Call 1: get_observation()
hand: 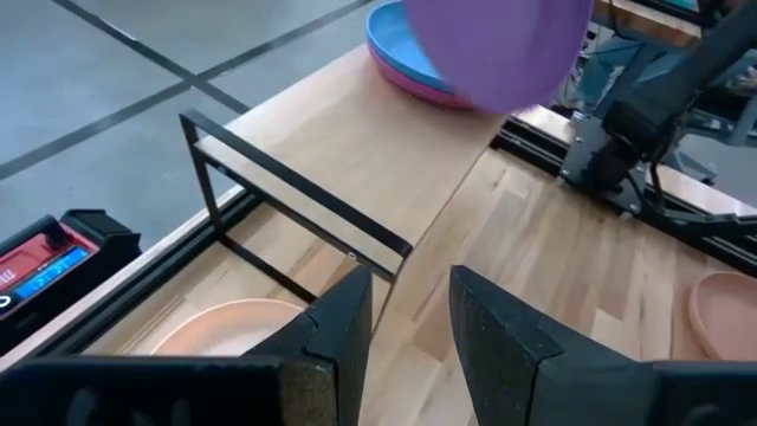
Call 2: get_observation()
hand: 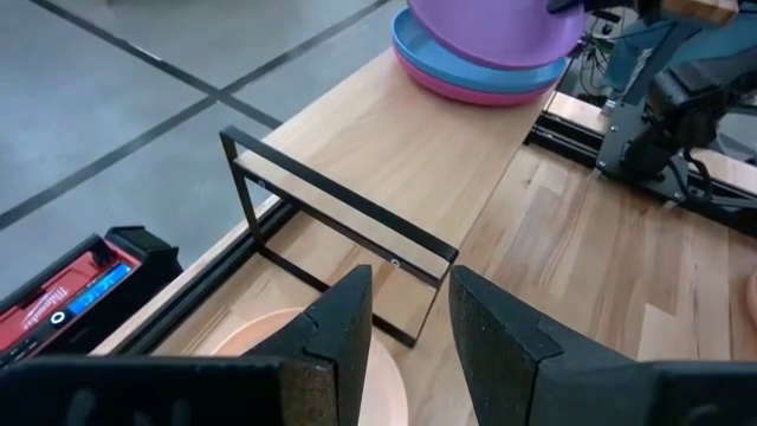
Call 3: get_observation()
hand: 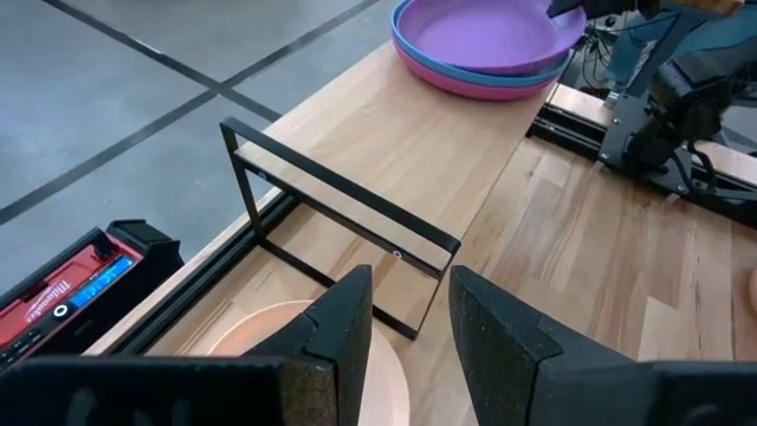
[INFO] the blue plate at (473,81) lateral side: right
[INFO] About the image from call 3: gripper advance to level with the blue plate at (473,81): 292 mm
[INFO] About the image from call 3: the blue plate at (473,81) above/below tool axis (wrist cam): 52 mm up
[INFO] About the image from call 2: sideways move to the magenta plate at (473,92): 82 mm to the right
